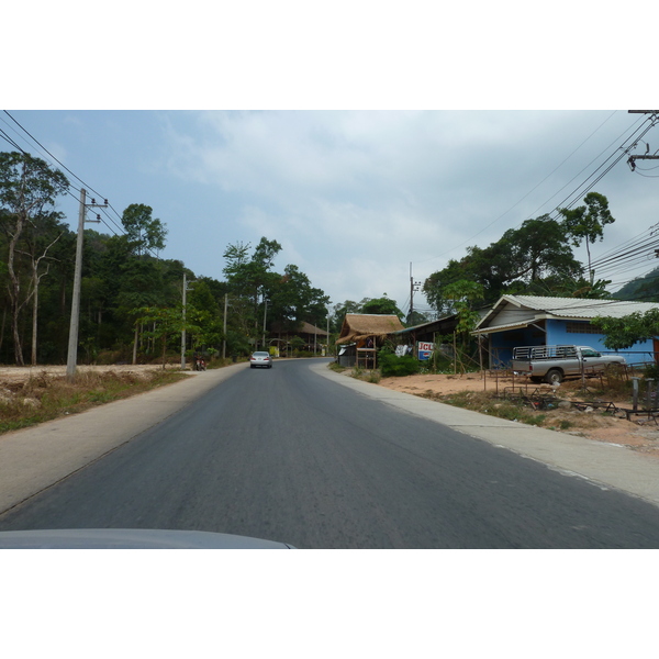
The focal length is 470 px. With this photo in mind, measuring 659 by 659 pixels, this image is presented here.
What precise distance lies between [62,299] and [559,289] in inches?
1709

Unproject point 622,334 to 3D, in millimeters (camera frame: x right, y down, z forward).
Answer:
(8014, 135, 12984)

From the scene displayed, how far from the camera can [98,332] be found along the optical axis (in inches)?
1806

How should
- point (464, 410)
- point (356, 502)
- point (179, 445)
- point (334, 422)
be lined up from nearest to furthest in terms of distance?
point (356, 502) → point (179, 445) → point (334, 422) → point (464, 410)

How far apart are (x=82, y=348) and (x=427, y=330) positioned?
3200 cm

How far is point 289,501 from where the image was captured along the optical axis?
4504 mm

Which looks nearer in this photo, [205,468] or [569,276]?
[205,468]

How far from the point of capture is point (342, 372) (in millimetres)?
34094

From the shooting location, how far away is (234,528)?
3.75 m

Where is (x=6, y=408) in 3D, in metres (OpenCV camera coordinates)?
(-6.81, 1.65, 9.99)

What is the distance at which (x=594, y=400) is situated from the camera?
1325 centimetres

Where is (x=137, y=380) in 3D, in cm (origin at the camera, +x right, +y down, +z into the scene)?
(-787, 210, 1947)

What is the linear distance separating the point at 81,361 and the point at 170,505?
42.5 m

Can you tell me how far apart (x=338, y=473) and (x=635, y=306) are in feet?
79.1

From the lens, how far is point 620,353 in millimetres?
21781

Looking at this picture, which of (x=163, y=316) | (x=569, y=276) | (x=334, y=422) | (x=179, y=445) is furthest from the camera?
(x=569, y=276)

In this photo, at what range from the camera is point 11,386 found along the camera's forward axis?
1381 cm

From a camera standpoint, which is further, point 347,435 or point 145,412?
point 145,412

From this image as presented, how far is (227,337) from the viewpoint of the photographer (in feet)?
156

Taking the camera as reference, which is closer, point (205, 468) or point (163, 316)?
point (205, 468)

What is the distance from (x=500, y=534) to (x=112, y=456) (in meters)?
5.20

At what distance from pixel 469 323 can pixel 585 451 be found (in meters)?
21.0

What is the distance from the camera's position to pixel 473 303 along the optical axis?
1608 inches
